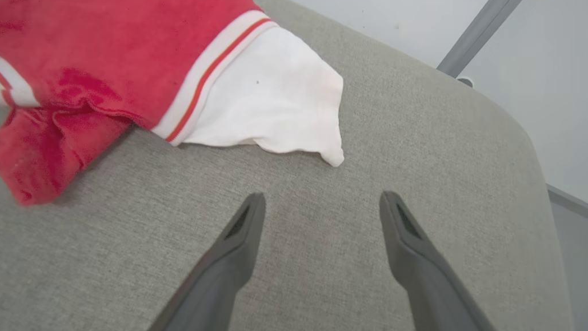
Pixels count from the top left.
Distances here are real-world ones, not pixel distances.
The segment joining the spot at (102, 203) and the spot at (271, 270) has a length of 10.4cm.
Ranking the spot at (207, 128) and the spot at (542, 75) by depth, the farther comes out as the spot at (542, 75).
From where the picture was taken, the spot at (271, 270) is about 17.4cm away.
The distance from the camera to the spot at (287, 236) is 18.4cm.
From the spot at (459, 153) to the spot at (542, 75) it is 43.1cm.
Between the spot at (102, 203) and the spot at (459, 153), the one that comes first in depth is the spot at (102, 203).
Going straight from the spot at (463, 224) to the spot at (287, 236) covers 14.8cm.
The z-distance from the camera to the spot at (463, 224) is 22.4cm.
